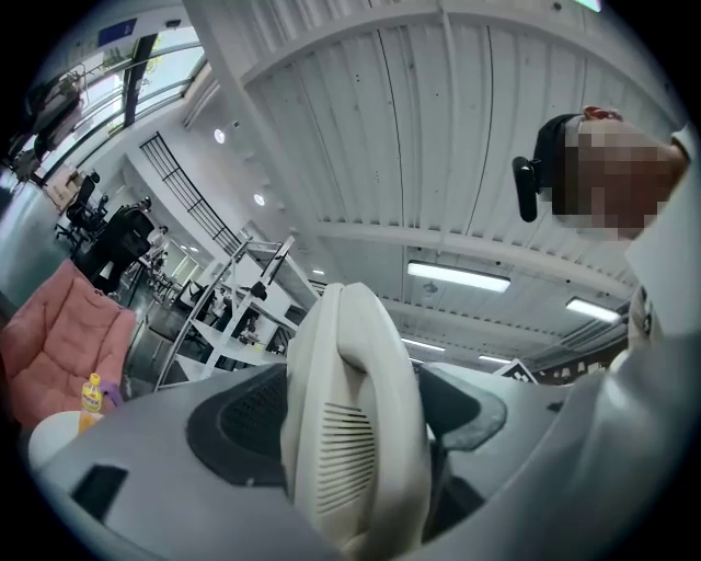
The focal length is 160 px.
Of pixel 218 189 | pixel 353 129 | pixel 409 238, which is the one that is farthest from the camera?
pixel 218 189

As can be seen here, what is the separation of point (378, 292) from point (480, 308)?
199.3 centimetres

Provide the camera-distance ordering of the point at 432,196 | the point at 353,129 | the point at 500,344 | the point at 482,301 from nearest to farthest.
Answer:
the point at 353,129 → the point at 432,196 → the point at 482,301 → the point at 500,344

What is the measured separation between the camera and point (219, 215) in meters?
5.083

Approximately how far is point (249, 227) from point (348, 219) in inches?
250.77

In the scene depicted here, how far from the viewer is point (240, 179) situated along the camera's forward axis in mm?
5156

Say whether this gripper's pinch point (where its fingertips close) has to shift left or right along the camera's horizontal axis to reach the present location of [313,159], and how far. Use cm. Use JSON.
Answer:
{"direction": "left", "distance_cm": 41.7}

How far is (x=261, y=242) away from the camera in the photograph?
4.707 ft

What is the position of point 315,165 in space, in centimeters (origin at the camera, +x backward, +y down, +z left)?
(-159.5, -127.1, 39.3)

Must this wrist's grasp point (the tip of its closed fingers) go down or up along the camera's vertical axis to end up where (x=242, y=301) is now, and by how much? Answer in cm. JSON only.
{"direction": "down", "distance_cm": 9.4}

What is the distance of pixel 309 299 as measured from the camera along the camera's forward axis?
2048mm

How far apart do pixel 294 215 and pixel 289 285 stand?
3.051 feet

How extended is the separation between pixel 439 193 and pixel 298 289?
5.978ft

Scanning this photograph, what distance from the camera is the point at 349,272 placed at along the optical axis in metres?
3.241

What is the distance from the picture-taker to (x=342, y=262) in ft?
9.948

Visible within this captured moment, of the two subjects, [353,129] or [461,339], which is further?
[461,339]

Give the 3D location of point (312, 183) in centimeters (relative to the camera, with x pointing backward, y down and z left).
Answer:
(-181.4, -118.2, 47.2)

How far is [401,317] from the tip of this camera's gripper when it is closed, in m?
4.181

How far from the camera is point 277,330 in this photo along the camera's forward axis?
431.1cm

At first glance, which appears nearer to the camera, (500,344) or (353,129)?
(353,129)

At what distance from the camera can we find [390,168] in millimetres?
1354

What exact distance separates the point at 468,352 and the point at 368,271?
418.2 cm

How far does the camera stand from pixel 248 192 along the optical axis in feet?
18.489

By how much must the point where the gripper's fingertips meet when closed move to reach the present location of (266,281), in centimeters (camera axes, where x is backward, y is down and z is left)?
(-102.5, -5.0, 63.1)

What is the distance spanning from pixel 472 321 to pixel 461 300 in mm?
742

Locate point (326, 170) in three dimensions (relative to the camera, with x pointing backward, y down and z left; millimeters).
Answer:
(-1605, -1209, 269)

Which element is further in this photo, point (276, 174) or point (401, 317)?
point (401, 317)
